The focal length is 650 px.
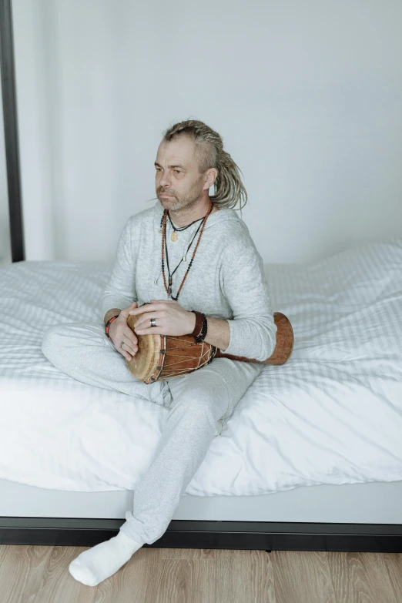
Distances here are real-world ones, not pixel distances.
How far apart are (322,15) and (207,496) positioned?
114 inches

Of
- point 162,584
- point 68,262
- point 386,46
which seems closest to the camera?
point 162,584

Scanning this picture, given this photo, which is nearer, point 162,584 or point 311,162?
point 162,584

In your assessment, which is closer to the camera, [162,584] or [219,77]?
[162,584]

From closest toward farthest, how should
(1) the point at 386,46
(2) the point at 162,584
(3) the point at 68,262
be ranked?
(2) the point at 162,584, (3) the point at 68,262, (1) the point at 386,46

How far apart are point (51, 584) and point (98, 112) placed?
9.66 ft

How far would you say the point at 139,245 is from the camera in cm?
209

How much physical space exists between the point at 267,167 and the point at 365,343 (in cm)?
215

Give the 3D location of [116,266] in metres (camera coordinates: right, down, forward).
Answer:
(-0.28, -0.12, 2.14)

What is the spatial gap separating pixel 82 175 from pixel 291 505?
2822 mm

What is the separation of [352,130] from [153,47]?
4.14ft

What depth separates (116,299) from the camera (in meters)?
2.12

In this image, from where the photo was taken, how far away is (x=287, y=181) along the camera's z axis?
3.96 m

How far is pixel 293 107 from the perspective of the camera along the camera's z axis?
3814 mm

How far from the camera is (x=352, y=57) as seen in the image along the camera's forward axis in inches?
145

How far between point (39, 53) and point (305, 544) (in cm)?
325

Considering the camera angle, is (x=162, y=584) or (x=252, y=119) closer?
(x=162, y=584)

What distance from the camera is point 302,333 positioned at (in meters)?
2.25

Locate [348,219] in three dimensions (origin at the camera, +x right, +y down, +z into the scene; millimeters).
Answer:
(904, -500, 3986)

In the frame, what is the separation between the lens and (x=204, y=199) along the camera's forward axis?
6.63 feet

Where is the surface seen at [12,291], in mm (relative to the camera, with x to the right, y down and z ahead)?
(-745, -40, 2572)

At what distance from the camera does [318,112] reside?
3.80 meters

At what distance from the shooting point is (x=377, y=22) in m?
3.63
